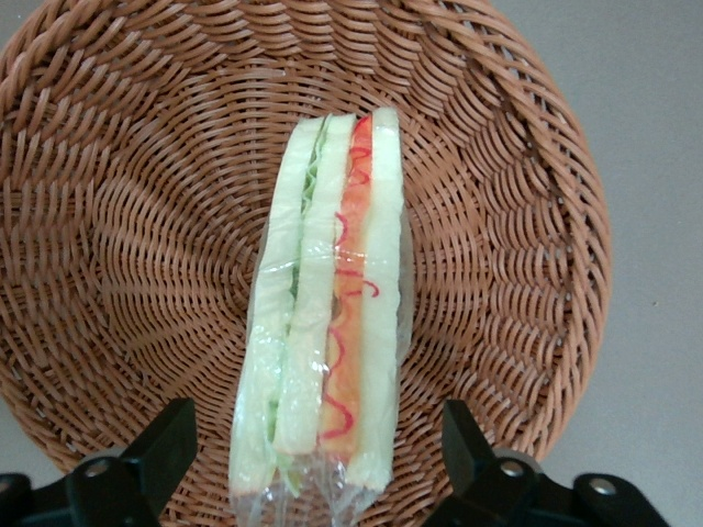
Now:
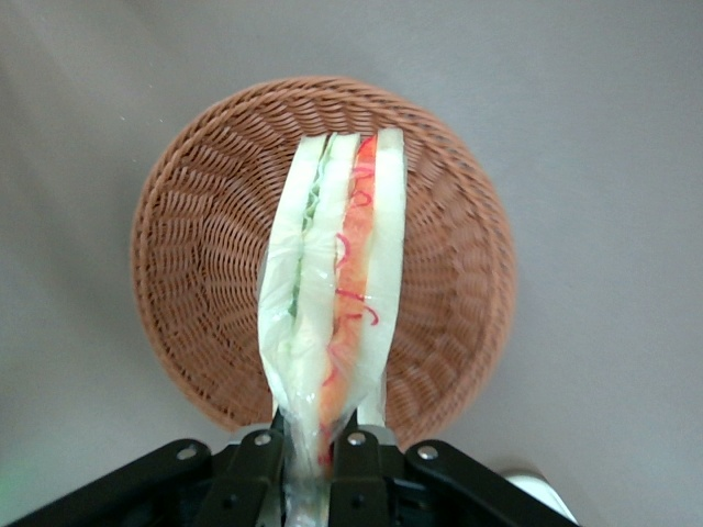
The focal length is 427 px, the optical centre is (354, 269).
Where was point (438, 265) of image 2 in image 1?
[467, 268]
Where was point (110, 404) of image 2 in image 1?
out of view
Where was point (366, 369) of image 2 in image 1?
moved
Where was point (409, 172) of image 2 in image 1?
[429, 120]
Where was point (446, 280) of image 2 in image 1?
[477, 291]
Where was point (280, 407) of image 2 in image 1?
on the gripper
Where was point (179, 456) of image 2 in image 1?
on the gripper
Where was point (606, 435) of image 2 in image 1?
[682, 507]
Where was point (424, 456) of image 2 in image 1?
on the gripper
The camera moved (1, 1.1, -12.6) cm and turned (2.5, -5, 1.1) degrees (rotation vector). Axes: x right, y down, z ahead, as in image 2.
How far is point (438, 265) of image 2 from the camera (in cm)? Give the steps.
Match in image 1: (467, 268)
Lens distortion: small
Without the rotation = (467, 268) rotated by (-2.5, 5, -1.1) degrees = (508, 284)
Disparity in x = 508 - 438 = 70 px
Pixels from centre = 508 - 354 = 154 px
Depth = (focal length * move right - pixels from centre * move ahead) / disparity = (427 * 1 - 154 * (-12.6)) / 70 = (427 - (-1940.4)) / 70 = 2367.4 / 70 = 33.8 cm
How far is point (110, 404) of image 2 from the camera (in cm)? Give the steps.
Match in image 1: out of view, so can't triangulate
Depth by eye: about 43.2 cm
